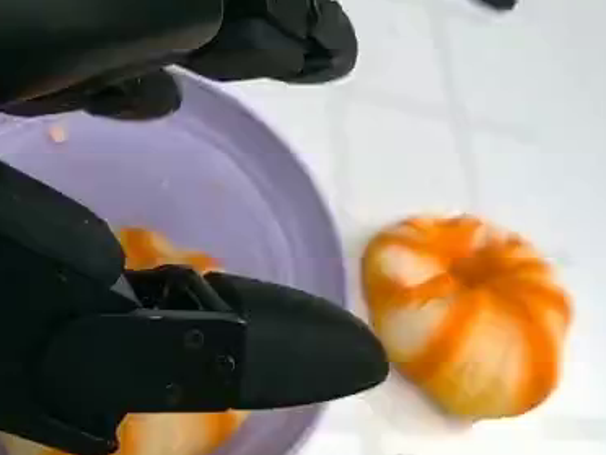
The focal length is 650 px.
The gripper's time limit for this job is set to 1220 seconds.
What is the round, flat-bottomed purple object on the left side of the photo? A plate or shallow bowl
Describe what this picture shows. A black robotic gripper is above a lilac dish holding something orange and cream, with a rounded orange-and-cream item that looks like a bread roll or small pumpkin beside it on a white tiled surface.
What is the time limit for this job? The time limit for this job is 1220 seconds.
What's the distance from my viewpoint to the plate located at (308, 224)? Reply in plain English. The plate located at (308, 224) appears at a camera distance of 11.7 inches.
Could you estimate how far the spot at pixel (442, 33) is from the camera? Reply in plain English. Looking through the camera, the spot at pixel (442, 33) is about 17.1 inches away.
What is the distance between the camera and the spot at pixel (210, 134)? Reply in plain English. The spot at pixel (210, 134) has a depth from the camera of 12.0 inches.
camera to the bread located at (469, 312) distance pls
Reply in plain English. The image puts the bread located at (469, 312) at a depth of 11.5 inches.
